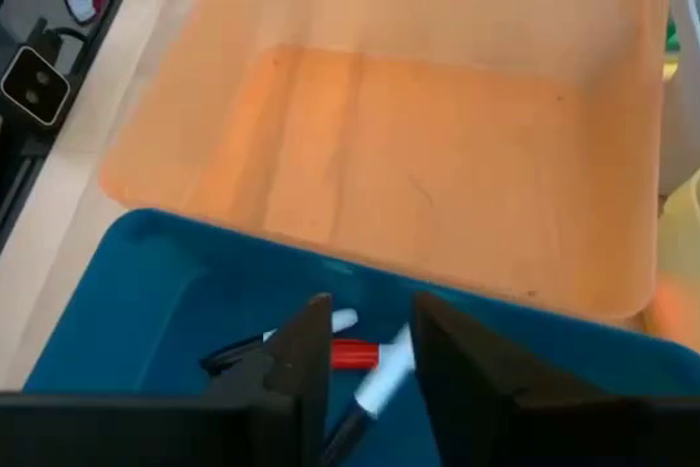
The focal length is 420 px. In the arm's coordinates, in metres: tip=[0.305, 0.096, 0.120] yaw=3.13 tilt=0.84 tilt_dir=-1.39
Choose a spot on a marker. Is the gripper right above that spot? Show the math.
Marker: at (381, 383)
Spot straight below the gripper: (394, 373)
Gap right in the picture ≈ -0.007 m
Gap up in the picture ≈ -0.004 m
Picture right, in the arm's axes = (cos(yaw), sin(yaw)) = (cos(3.13), sin(3.13)) = (-1.000, 0.012)
Picture up, in the arm's axes = (-sin(yaw), cos(yaw)) = (-0.012, -1.000)
Move = gap right × picture right + gap up × picture up = -0.007 × (-1.000, 0.012) + (-0.004) × (-0.012, -1.000) = (0.007, 0.004) m
Target = tip + move = (0.305, 0.096) + (0.007, 0.004) = (0.312, 0.100) m
Distance to move = √(0.007² + 0.004²) = 0.008 m
Lined up (within 0.02 m)? 0.008 < 0.02, so yes
